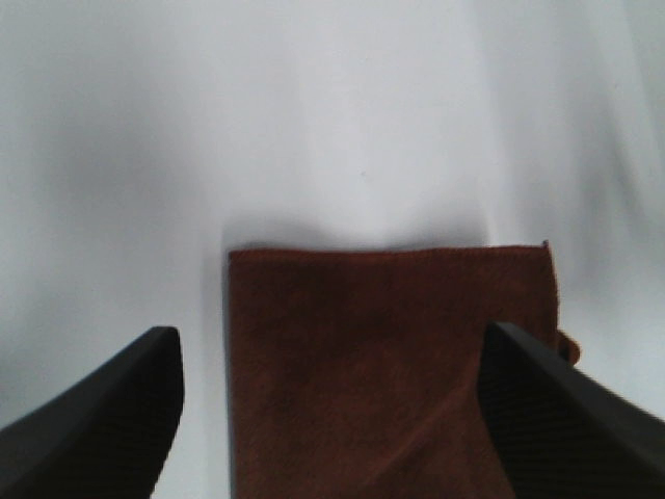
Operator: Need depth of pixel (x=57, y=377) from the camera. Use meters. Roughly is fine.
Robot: About 0.19 m from the camera.
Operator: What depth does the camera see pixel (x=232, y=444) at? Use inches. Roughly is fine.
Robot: It's roughly 9 in from the lens.
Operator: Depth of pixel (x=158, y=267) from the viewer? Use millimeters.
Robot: Somewhere near 214 mm.
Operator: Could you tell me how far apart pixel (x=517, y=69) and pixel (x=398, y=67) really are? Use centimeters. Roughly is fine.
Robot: Best guess: 9 cm.
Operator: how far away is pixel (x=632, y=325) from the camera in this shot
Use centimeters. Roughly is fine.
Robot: I'd say 36 cm.
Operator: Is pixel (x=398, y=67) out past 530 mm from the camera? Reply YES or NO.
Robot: NO
